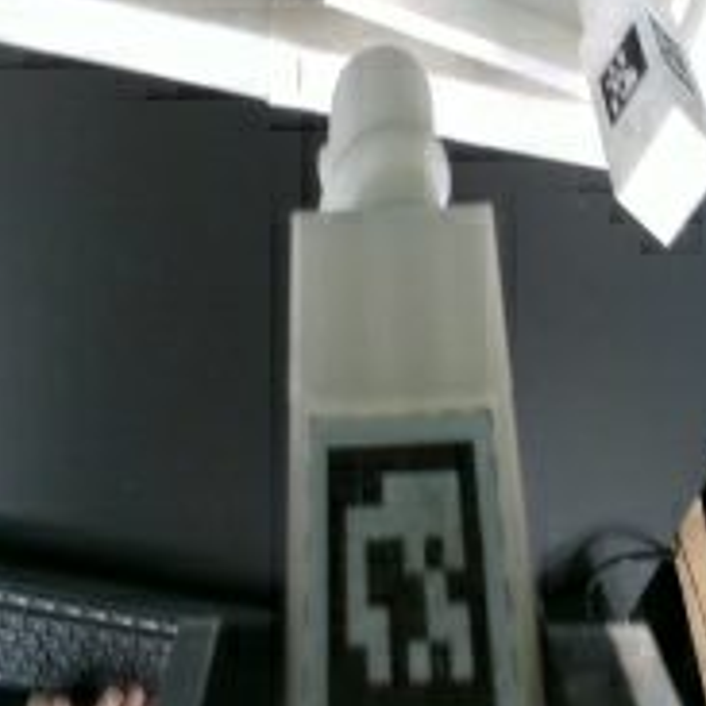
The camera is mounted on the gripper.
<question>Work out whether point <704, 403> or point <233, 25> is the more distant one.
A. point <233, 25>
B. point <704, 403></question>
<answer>B</answer>
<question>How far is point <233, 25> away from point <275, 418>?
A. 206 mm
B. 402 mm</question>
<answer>A</answer>
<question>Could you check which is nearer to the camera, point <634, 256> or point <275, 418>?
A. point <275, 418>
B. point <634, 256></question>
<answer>B</answer>
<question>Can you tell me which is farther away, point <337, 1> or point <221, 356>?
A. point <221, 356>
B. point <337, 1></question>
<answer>A</answer>
